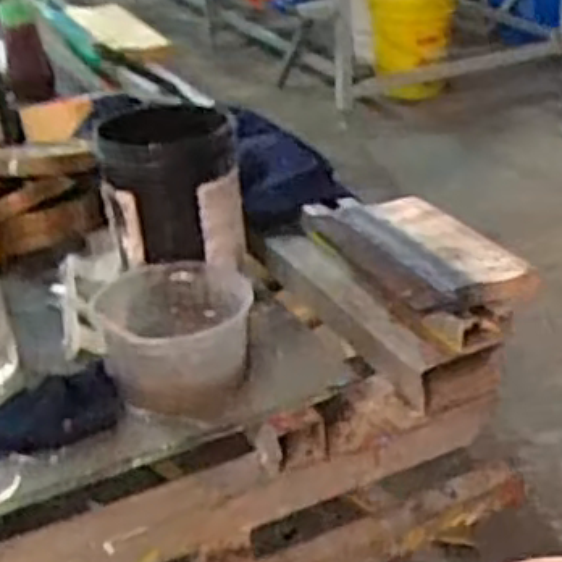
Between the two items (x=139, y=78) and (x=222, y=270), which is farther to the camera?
(x=139, y=78)

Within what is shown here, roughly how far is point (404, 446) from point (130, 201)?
10.83 inches

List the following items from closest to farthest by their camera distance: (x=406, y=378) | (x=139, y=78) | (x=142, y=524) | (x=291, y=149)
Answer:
(x=142, y=524) → (x=406, y=378) → (x=291, y=149) → (x=139, y=78)

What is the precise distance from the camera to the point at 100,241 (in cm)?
91.5

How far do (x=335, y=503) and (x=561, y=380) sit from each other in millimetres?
1360

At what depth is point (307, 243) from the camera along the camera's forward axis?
92.3cm

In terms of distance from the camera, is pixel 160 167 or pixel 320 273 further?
pixel 320 273

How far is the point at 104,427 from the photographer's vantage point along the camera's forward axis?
72.3cm

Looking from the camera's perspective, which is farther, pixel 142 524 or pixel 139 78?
pixel 139 78

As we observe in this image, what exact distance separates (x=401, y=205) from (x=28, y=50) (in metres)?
0.723

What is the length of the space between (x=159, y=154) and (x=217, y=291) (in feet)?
0.373

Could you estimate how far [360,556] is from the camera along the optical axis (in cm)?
74.8

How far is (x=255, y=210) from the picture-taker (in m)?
0.924

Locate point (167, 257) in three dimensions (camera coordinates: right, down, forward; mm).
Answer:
(-88, -17, 796)

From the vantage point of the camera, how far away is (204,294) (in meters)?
0.781

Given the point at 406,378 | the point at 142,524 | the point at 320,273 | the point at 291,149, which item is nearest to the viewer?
the point at 142,524

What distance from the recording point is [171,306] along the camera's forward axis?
2.556 feet

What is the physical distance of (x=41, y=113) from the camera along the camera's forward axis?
3.467ft

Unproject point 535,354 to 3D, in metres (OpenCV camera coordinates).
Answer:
(0.528, 0.151, 2.064)

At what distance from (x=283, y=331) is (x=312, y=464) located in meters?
0.119

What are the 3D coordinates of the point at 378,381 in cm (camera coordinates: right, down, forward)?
(7.8, 8.1, 80.1)

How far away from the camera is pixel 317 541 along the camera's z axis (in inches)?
29.34

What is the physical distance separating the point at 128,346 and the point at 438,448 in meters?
0.250
